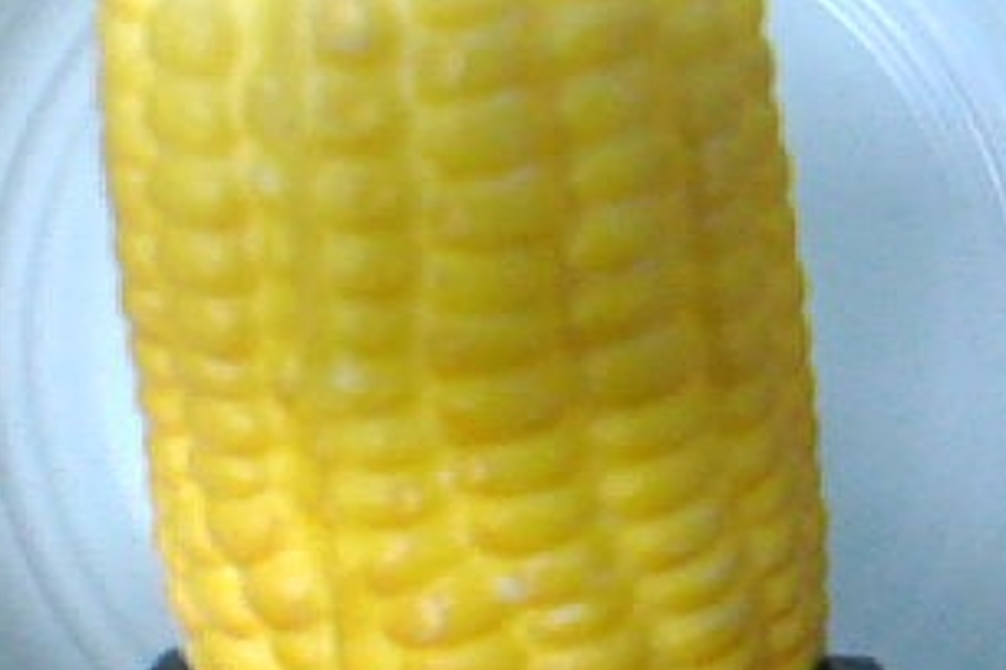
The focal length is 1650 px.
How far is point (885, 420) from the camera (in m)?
0.267
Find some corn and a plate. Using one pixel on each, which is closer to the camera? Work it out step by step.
Corn: at (466, 295), depth ≈ 9.1 cm
Plate: at (984, 239), depth ≈ 26.4 cm
Compare the depths: 9.1 < 26.4
Answer: corn
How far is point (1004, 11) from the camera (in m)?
0.261
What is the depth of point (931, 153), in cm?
26.7
